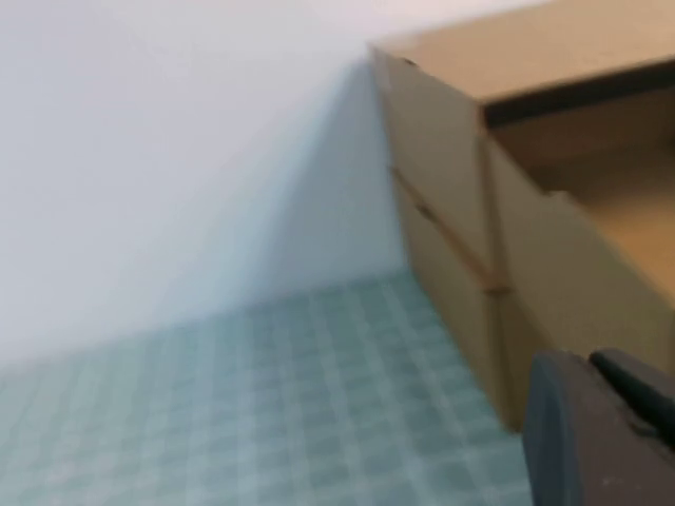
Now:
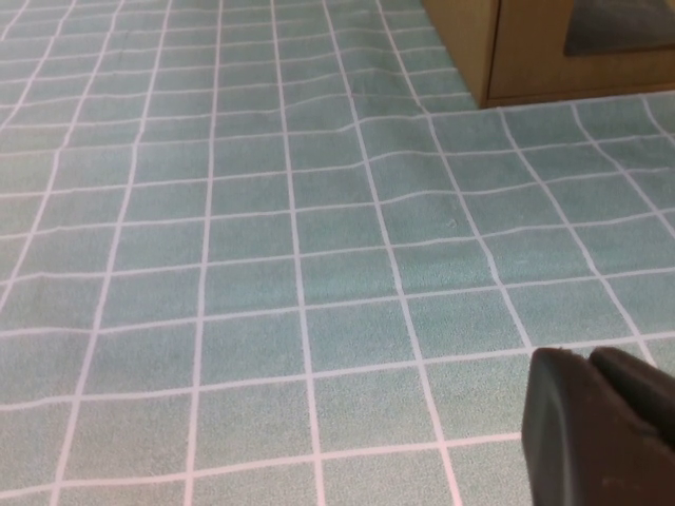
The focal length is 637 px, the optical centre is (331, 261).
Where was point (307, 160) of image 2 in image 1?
out of view
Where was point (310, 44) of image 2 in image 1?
[361, 378]
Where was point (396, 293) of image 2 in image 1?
out of view
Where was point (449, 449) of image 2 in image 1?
out of view
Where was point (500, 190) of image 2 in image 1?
out of view
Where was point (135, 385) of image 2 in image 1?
out of view
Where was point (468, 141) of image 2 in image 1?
[502, 472]
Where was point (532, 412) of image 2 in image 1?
on the gripper
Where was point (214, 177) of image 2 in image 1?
out of view
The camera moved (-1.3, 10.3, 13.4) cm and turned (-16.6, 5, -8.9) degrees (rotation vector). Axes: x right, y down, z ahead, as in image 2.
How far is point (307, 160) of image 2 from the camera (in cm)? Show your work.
In image 1: out of view, so can't triangulate
Estimated depth ≈ 38.6 cm
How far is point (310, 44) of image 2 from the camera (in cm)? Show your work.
In image 1: (361, 378)
Lens distortion: small
With the camera's turn undone = (361, 378) rotated by (16.6, -5, 8.9) degrees = (301, 191)
Parallax in y = 191 − 44 = 147 px
Pixels from centre = 191 − 261 = -70 px
Depth = (focal length × move down − pixels from centre × move ahead) / parallax = (637 × 10.3 − (-70) × 13.4) / 147 = (6561.1 − (-938)) / 147 = 7499.1 / 147 = 51.0 cm
